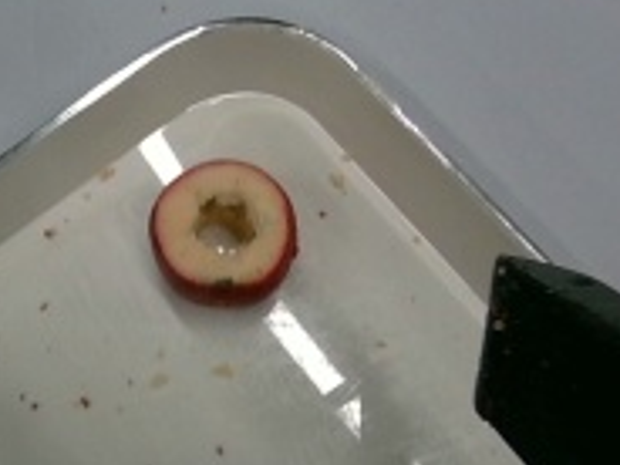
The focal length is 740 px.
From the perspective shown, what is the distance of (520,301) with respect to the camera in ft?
0.313

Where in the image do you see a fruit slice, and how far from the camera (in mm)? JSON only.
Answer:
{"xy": [220, 234], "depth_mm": 146}

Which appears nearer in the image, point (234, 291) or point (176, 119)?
point (234, 291)

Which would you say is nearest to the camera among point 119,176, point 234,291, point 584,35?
point 234,291

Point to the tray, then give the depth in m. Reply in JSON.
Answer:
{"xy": [1, 183], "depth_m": 0.146}

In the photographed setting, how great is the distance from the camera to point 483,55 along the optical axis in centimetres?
18.0

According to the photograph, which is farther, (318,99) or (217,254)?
(318,99)

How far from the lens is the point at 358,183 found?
0.542ft

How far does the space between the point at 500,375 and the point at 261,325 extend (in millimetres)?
64

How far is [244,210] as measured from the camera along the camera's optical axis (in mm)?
144

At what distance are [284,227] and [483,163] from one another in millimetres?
53

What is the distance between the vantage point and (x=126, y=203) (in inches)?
6.31

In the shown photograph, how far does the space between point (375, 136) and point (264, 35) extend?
0.104 feet

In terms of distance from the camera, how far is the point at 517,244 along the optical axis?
14.7 centimetres

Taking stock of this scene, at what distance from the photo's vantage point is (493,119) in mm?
175

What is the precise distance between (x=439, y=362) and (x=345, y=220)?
0.035 metres

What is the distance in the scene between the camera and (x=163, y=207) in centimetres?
14.2

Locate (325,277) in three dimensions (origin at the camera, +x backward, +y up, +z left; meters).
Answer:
(-0.158, -0.010, -0.003)

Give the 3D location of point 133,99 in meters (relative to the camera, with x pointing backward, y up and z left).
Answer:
(-0.157, 0.029, 0.039)
